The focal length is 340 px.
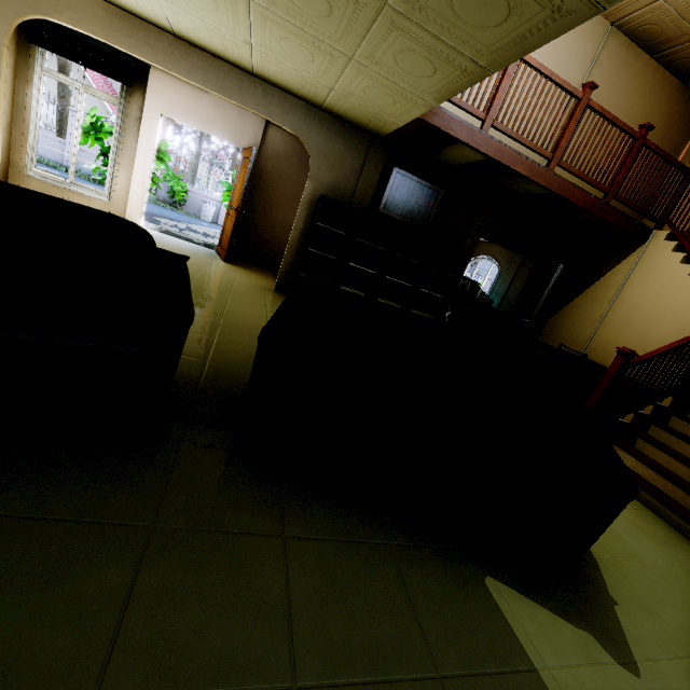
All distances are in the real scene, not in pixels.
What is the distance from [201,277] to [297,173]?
144 inches

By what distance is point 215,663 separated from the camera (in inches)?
38.2

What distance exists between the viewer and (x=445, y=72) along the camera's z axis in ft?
9.89

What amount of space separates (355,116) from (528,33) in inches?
122

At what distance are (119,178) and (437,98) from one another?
241 inches

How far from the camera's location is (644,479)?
10.6 ft

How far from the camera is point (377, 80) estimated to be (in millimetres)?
3605

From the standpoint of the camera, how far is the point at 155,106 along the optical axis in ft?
20.6

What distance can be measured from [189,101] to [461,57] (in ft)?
18.7

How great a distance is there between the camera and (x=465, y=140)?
4301mm

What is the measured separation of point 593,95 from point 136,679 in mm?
8669

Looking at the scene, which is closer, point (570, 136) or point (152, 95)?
point (570, 136)

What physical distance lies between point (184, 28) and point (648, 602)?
22.0 feet

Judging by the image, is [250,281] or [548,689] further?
[250,281]

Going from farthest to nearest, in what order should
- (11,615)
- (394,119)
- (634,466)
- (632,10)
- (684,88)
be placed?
(684,88) → (632,10) → (394,119) → (634,466) → (11,615)

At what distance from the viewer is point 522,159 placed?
455 centimetres

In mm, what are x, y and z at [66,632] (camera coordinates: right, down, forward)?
(-744, 767, 920)

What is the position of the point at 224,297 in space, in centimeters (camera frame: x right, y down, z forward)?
(-154, -62, 443)

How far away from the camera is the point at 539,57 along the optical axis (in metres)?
5.52

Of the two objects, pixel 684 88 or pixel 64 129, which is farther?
pixel 64 129

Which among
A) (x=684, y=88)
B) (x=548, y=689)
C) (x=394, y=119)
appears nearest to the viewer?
(x=548, y=689)

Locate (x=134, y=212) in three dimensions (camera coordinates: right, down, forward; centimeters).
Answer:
(-416, -260, 680)

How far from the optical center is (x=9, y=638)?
871mm
